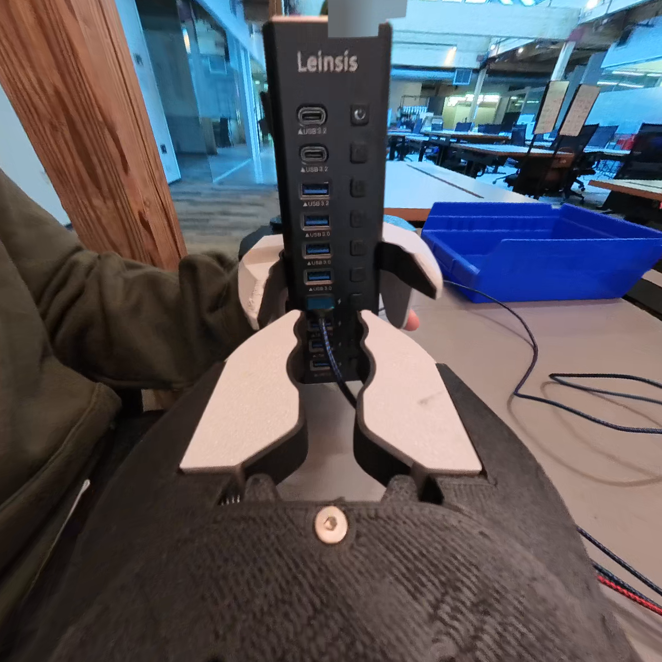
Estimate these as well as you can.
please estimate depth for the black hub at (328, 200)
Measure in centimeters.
13.1 cm
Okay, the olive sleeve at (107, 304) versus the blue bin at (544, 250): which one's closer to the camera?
the olive sleeve
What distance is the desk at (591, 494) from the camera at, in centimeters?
20.7 cm
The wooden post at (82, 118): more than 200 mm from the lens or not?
yep
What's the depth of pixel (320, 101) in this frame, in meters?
0.113 m
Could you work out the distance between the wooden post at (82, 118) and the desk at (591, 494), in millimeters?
921 mm
